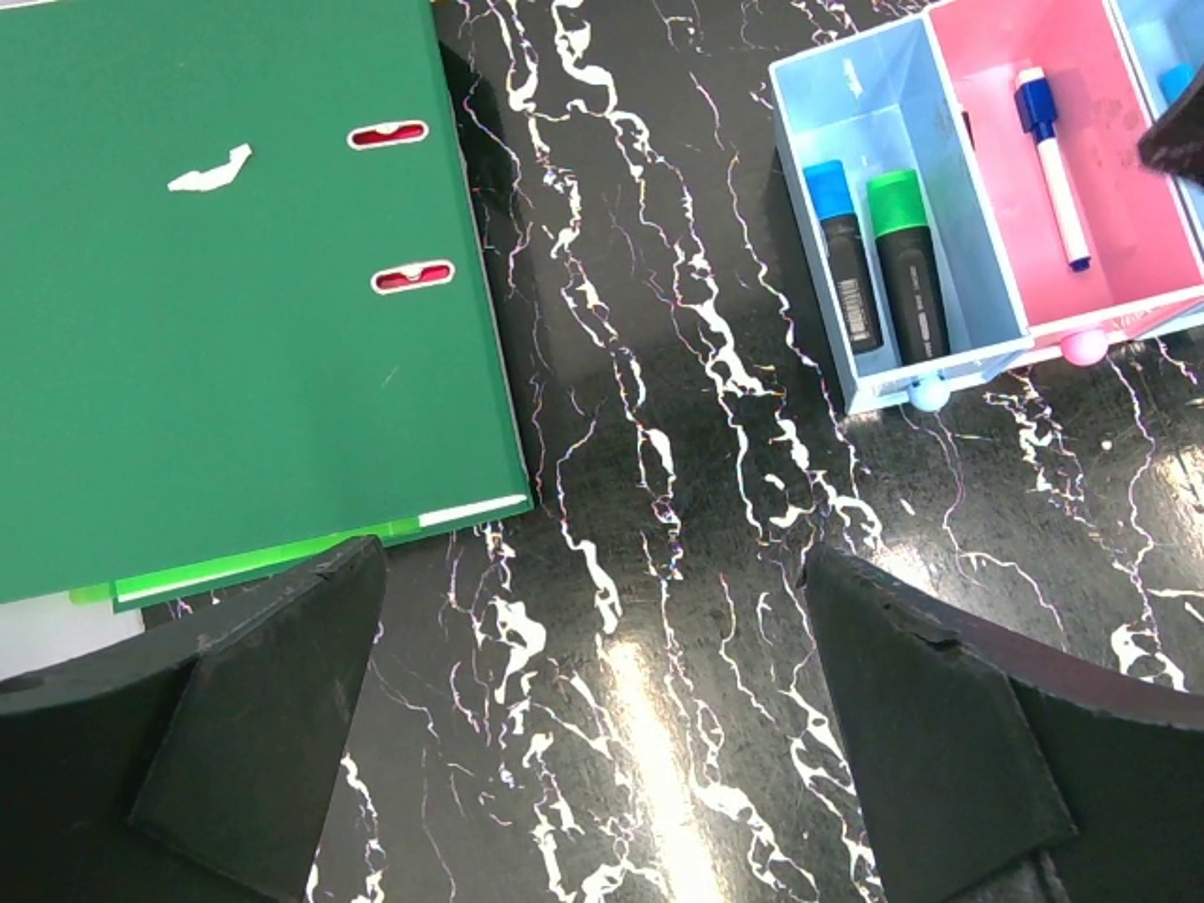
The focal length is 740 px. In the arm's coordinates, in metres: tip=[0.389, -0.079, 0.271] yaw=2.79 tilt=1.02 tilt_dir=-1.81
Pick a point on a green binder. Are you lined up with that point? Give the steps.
Green binder: at (226, 283)
Spot straight below the gripper: (686, 563)
Offset right in the image ~ -0.218 m
Offset up in the image ~ 0.134 m
Image right, in the arm's axes = (cos(yaw), sin(yaw)) = (cos(2.79), sin(2.79)) = (-0.939, 0.344)
Image up, in the arm's axes = (-sin(yaw), cos(yaw)) = (-0.344, -0.939)
Move = offset right * image right + offset up * image up = -0.218 * (-0.939, 0.344) + 0.134 * (-0.344, -0.939) = (0.159, -0.201) m
Target = tip + move = (0.389, -0.079) + (0.159, -0.201) = (0.548, -0.280) m
Length of the move = sqrt(0.159**2 + (-0.201)**2) = 0.256 m
Lined up (within 0.02 m)? 0.256 >= 0.02, so no
